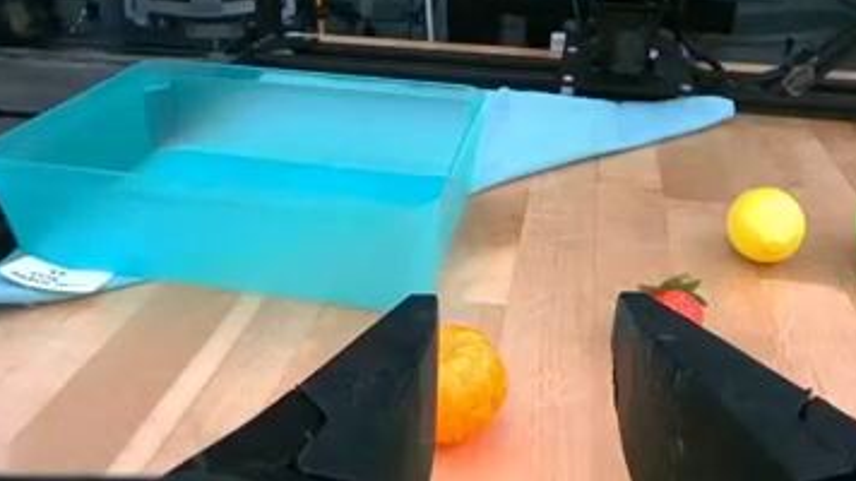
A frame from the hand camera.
Moving a pointer rightward across the image, is the lemon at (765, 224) reached after the orange ball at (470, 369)? Format: JSON
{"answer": "yes"}
To switch this shot from landscape to portrait, suppose you rotate it a quarter turn to the left, counterclockwise. Would the lemon then sit above or below the orange ball? Format: JSON
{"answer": "above"}
If fog creeps into the image from the top edge, which of the lemon or the orange ball is swallowed first? Format: JSON
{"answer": "the lemon"}
For which would a laser rangefinder at the camera measure a longer light flight time: the lemon or the orange ball? Format: JSON
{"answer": "the lemon"}
If rows were numbered upward starting from the bottom edge, which of the orange ball or the lemon would be in a higher-numbered row? Format: JSON
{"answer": "the lemon"}
